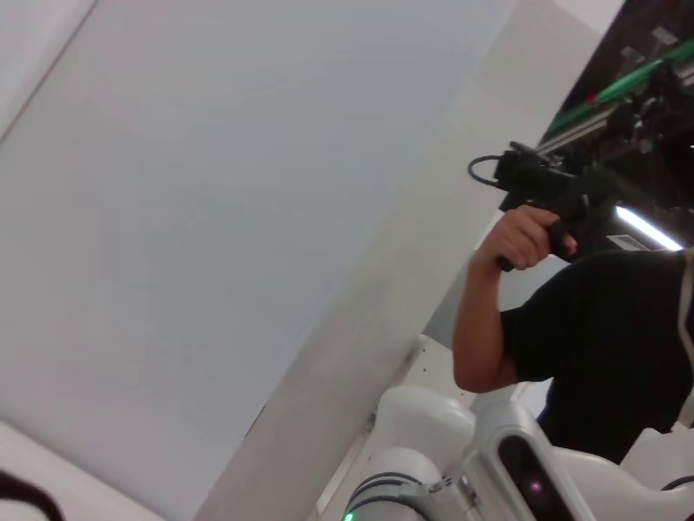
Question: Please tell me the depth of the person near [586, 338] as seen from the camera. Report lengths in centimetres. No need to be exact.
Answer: Approximately 90 centimetres.

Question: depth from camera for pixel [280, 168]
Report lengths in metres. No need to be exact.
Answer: It's 0.71 metres away.

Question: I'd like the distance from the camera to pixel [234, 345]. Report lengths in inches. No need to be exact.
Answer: The camera is 28 inches from pixel [234, 345].

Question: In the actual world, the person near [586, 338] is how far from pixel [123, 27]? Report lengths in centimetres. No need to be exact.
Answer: I'd say 69 centimetres.

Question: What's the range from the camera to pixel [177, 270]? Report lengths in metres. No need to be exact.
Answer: 0.70 metres or so.

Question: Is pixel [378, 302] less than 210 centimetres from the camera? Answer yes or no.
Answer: Yes.

